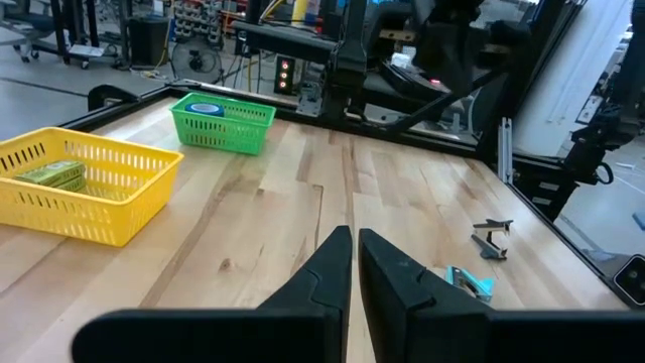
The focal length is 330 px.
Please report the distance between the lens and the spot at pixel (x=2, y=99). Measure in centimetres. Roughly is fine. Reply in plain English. The z-distance from the camera to the spot at pixel (x=2, y=99) is 211 centimetres.
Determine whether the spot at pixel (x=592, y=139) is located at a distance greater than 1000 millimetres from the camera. no
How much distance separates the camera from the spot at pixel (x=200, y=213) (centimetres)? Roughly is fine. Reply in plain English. The spot at pixel (x=200, y=213) sits 38 centimetres from the camera.
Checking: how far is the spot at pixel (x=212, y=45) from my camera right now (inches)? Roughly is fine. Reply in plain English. The depth of the spot at pixel (x=212, y=45) is 124 inches.
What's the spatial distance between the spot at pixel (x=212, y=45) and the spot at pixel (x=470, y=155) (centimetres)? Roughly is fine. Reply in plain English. In the real scene, the spot at pixel (x=212, y=45) and the spot at pixel (x=470, y=155) are separated by 309 centimetres, point to point.
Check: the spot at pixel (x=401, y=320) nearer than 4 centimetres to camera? no
